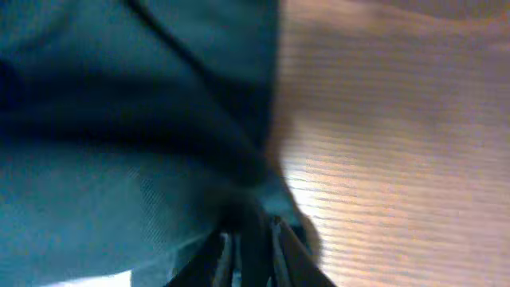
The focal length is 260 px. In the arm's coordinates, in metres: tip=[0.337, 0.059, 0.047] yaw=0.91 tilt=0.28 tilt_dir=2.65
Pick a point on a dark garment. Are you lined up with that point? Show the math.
Dark garment: at (133, 134)
Where the gripper would land: (257, 190)
Offset right in the image ≈ -0.067 m
Offset up in the image ≈ 0.032 m
Image right, in the arm's axes = (cos(yaw), sin(yaw)) = (cos(0.91), sin(0.91)) = (0.614, 0.790)
Image up, in the arm's axes = (-sin(yaw), cos(yaw)) = (-0.790, 0.614)
Move = offset right × image right + offset up × image up = -0.067 × (0.614, 0.790) + 0.032 × (-0.790, 0.614) = (-0.066, -0.033) m
New position = tip + move = (0.337, 0.059) + (-0.066, -0.033) = (0.271, 0.026) m
Length of the move = √((-0.066)² + (-0.033)²) = 0.074 m
Lined up (within 0.02 m)? 0.074 ≥ 0.02, so no
